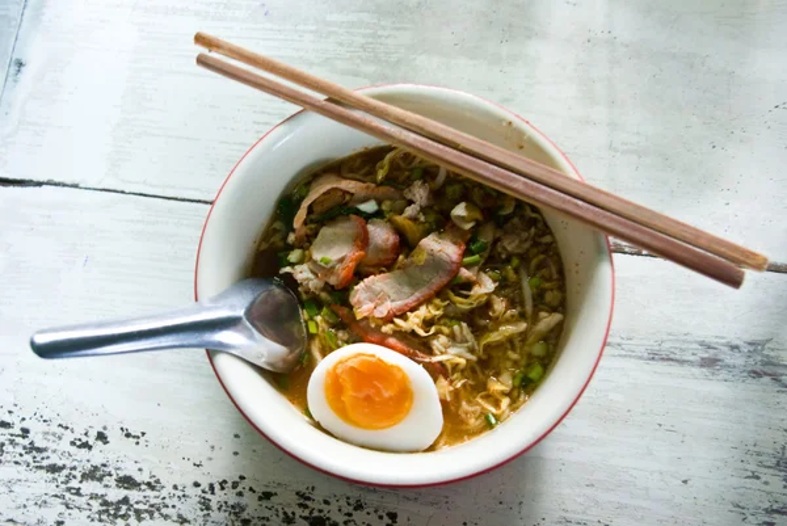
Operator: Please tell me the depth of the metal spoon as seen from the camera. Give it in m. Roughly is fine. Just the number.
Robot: 0.39
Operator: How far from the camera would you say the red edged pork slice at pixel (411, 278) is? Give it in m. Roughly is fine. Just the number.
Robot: 0.44
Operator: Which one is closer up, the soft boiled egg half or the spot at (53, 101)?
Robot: soft boiled egg half
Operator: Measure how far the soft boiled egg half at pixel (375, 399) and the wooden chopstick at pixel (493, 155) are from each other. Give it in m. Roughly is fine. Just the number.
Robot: 0.11
